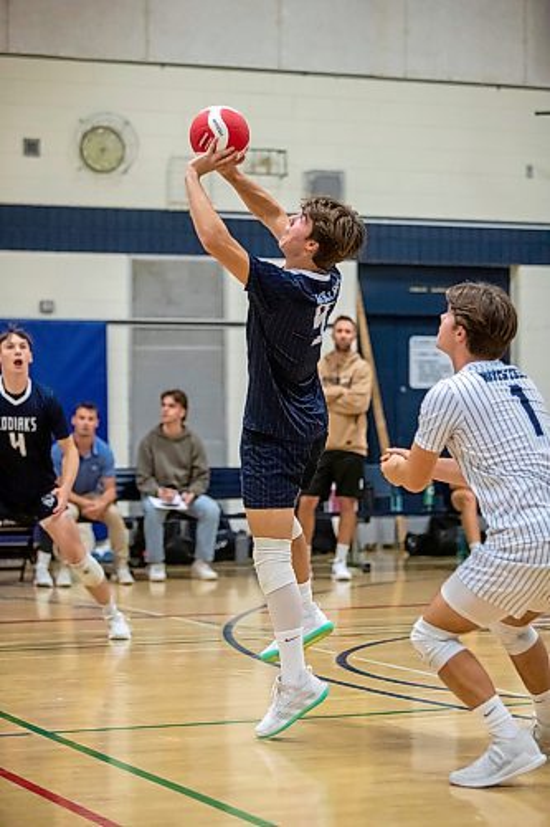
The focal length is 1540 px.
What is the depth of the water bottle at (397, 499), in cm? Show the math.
Opposite edges: (395, 487), (396, 515)
True size ~ 27.4 cm
Size in pixels = sqrt((396 - 395)**2 + (515 - 487)**2) = 28 px
Distance from the camera = focal length * true size / size in pixels = 1540 * 27.4 / 28 = 1507.0 cm
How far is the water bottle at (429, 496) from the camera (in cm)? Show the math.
Opposite edges: (432, 483), (428, 512)
True size ~ 29.3 cm
Size in pixels = sqrt((432 - 428)**2 + (512 - 483)**2) = 29 px
Distance from the camera = focal length * true size / size in pixels = 1540 * 29.3 / 29 = 1555.9 cm
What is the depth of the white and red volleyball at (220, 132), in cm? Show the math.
Opposite edges: (188, 130), (250, 130)
True size ~ 23.5 cm
Size in pixels = 250 - 188 = 62 px
Distance from the camera = focal length * true size / size in pixels = 1540 * 23.5 / 62 = 583.7 cm
